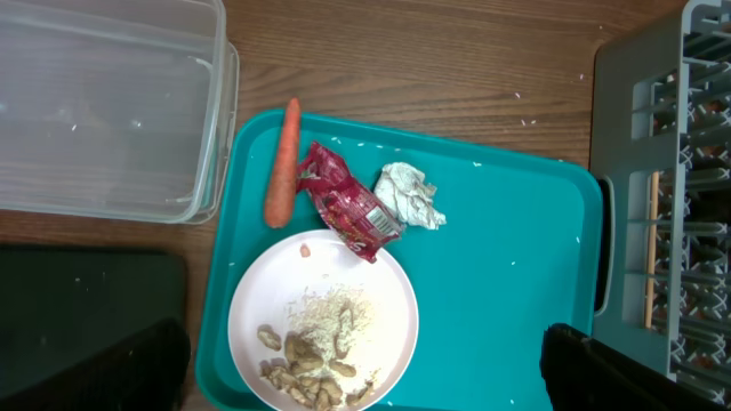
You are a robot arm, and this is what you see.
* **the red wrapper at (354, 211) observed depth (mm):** 376
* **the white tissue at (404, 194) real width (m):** 0.042
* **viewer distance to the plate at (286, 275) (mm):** 375
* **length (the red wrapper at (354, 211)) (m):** 0.116
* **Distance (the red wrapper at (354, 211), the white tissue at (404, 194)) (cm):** 5.4
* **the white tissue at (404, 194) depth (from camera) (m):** 0.363
